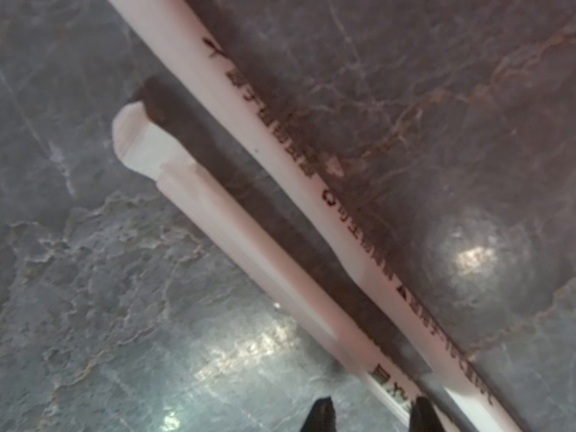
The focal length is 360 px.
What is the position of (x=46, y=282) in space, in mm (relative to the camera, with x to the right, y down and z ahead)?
(-60, 16, 109)

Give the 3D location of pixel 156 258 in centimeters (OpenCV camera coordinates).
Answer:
(-3.2, 1.0, 10.2)

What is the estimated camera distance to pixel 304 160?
8.7cm

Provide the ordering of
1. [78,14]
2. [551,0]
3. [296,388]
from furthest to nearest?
[296,388], [78,14], [551,0]

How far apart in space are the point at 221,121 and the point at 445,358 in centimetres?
8.2

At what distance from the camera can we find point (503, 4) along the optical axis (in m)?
0.069

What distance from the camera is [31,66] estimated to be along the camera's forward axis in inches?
3.64

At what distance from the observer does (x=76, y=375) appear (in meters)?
0.117

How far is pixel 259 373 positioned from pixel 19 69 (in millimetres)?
88

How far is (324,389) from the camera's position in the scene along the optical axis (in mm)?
106

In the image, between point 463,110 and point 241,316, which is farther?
point 241,316

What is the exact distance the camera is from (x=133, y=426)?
0.120 metres

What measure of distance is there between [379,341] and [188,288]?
53 mm

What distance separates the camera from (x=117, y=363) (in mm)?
114

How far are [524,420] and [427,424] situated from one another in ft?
0.157

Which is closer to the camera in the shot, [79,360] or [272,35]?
[272,35]

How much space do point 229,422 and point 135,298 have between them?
0.044 metres

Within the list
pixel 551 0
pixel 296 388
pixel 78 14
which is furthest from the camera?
pixel 296 388

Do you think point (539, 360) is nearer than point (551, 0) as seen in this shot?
No

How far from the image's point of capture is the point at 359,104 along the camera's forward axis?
8.1cm

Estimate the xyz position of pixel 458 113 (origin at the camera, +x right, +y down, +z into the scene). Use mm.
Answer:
(39, -22, 77)

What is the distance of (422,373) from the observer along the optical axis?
0.099 m
